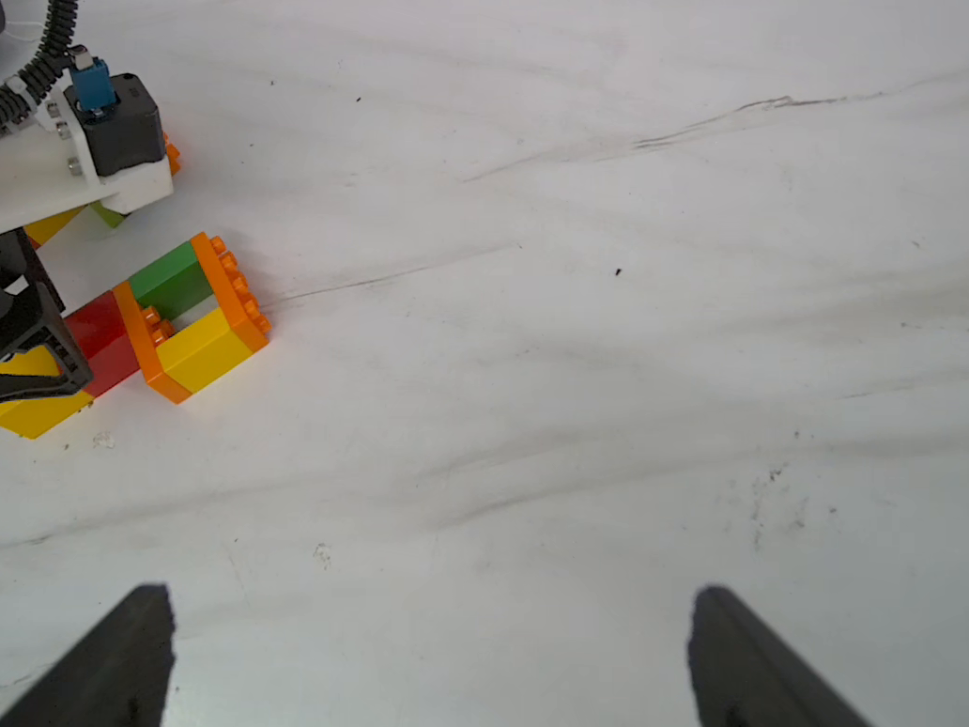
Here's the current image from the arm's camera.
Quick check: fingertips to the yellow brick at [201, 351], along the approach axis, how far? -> Still 20.9 centimetres.
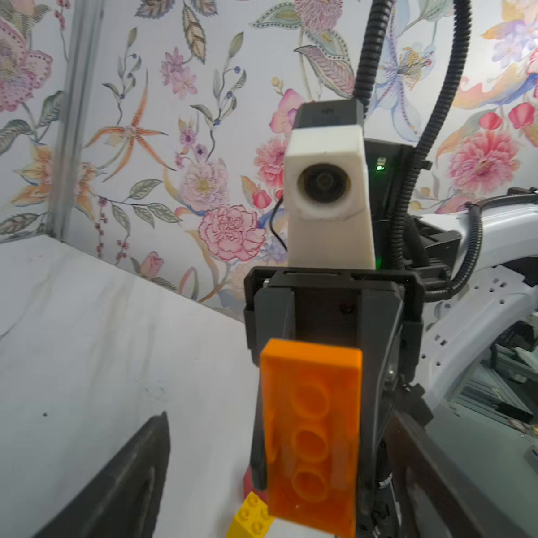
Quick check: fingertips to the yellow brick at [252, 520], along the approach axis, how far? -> Still 8.9 centimetres.
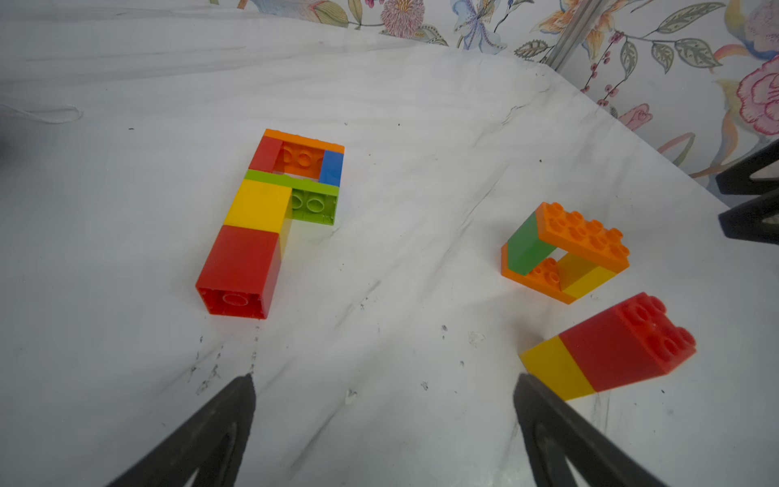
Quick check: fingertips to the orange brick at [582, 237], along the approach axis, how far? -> Still 10.5 centimetres.
